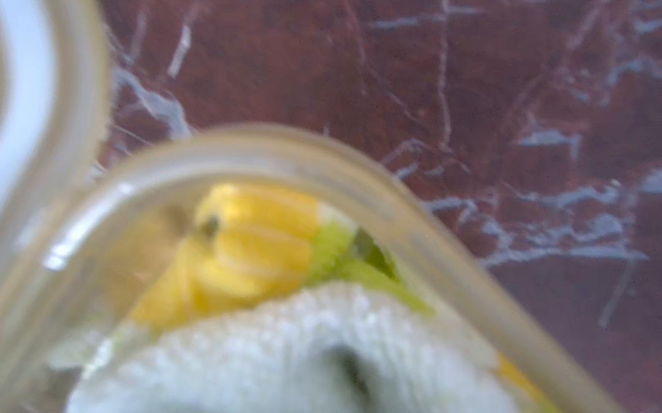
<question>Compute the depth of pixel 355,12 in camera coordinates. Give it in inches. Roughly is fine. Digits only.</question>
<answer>3</answer>
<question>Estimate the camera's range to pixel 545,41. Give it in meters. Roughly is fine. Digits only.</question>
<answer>0.08</answer>
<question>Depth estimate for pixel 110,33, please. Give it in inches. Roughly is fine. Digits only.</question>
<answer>4</answer>
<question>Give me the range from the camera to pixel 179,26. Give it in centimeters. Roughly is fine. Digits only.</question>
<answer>9</answer>
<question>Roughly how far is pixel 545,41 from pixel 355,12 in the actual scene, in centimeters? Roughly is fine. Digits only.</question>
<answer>5</answer>
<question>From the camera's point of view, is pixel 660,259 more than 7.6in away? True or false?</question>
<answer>false</answer>
